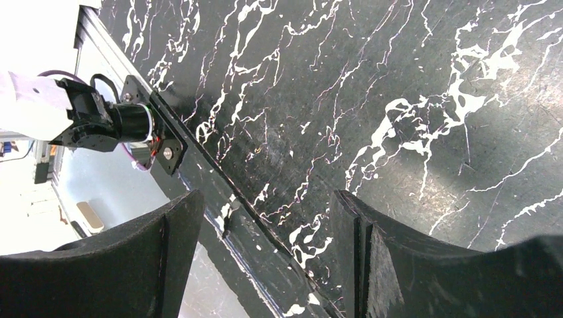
The 3D distance between the surface at (180, 242) and the surface at (434, 185) comes to 8.5 inches.
From the surface at (172, 239) to the surface at (129, 197) it is 21.5 inches.
The distance of the surface at (309, 283) from the surface at (296, 158) is about 5.9 inches.
